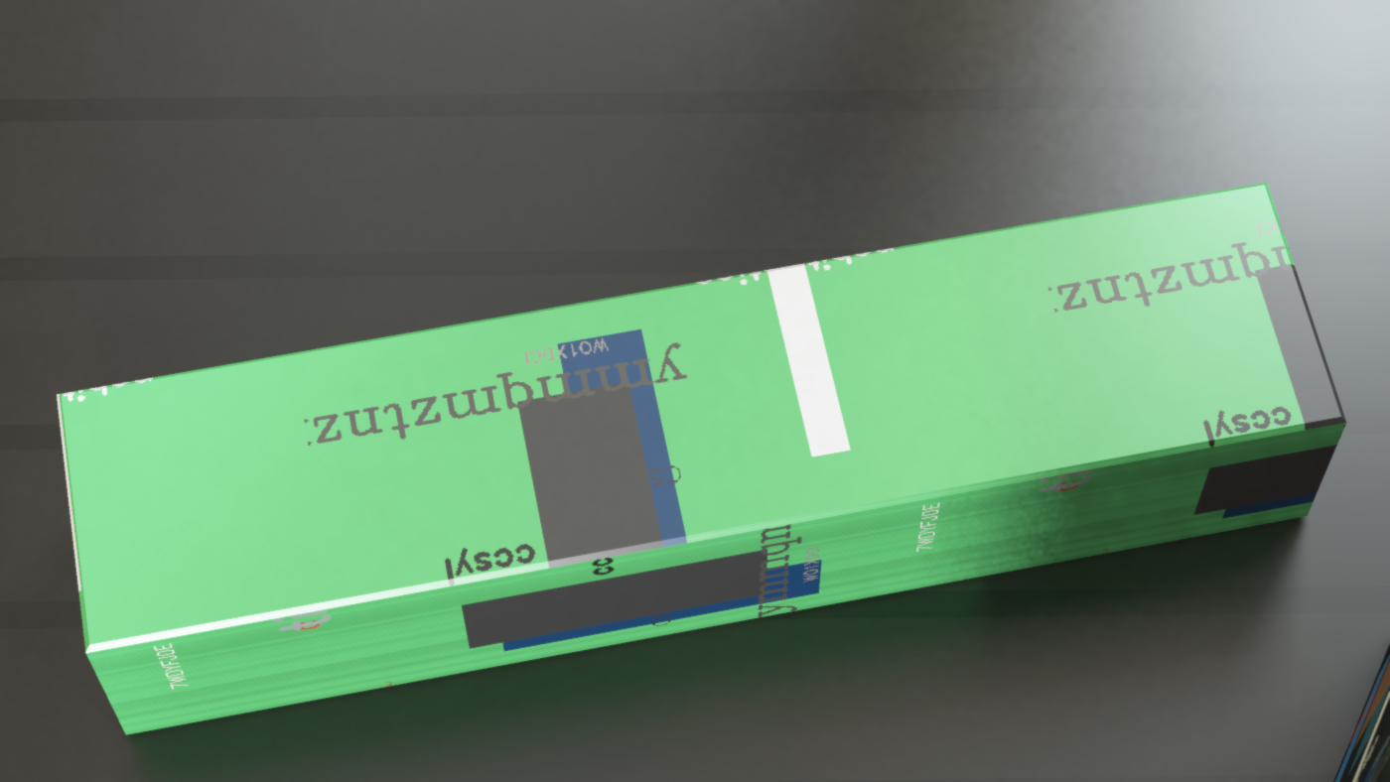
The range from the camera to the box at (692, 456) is 18 in.
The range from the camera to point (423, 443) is 18 in.
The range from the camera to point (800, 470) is 18 in.
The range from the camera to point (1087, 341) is 19 in.
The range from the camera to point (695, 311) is 19 in.
